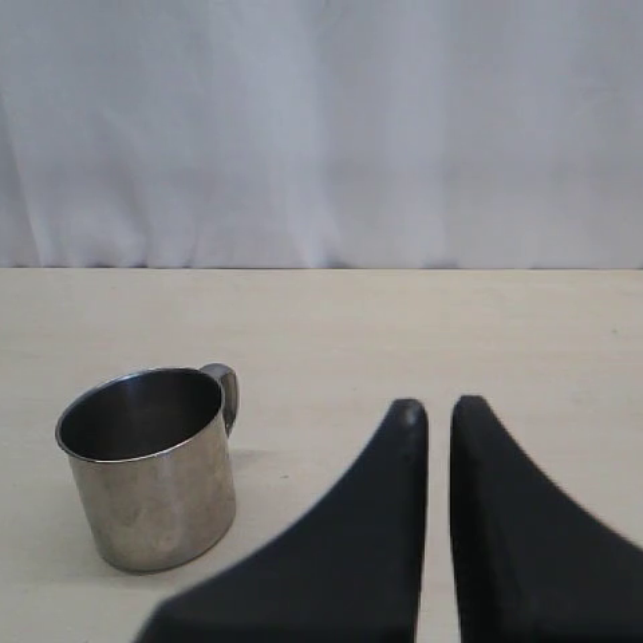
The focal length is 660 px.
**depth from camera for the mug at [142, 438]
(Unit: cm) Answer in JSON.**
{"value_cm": 40.2}

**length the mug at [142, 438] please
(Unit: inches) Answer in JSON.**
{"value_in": 4.4}

